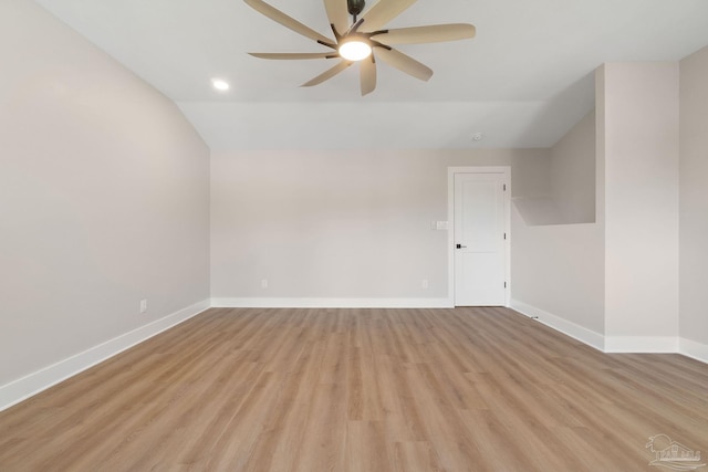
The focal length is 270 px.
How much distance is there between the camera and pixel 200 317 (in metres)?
3.71

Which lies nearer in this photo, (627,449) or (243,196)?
(627,449)

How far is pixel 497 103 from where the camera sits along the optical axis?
133 inches

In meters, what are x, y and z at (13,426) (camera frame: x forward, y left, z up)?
(1.56, 1.97, -1.10)

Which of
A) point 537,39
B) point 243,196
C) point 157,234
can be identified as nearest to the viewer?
point 537,39

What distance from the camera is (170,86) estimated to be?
3.03m

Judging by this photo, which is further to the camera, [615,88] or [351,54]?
[615,88]

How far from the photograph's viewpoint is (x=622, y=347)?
8.43 ft

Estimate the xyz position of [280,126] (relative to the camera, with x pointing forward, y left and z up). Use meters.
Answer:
(3.76, 1.02, 1.52)

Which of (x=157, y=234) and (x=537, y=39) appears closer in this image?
(x=537, y=39)

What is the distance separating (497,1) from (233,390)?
3.40m

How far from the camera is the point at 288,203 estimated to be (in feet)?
14.1

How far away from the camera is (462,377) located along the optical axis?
210cm

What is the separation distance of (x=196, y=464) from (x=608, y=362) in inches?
125

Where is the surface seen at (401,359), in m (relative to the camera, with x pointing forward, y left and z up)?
(2.41, -0.42, -1.11)

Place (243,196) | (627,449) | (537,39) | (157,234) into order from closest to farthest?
(627,449) → (537,39) → (157,234) → (243,196)

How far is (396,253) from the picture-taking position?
4.28 metres

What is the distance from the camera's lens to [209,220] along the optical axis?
168 inches

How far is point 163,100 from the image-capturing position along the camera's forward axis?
3.21 metres

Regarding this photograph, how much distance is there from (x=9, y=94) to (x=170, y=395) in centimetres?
228

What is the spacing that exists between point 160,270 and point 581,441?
3.95 metres

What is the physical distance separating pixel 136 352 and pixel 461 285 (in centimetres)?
415

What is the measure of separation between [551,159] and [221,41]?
4.61m
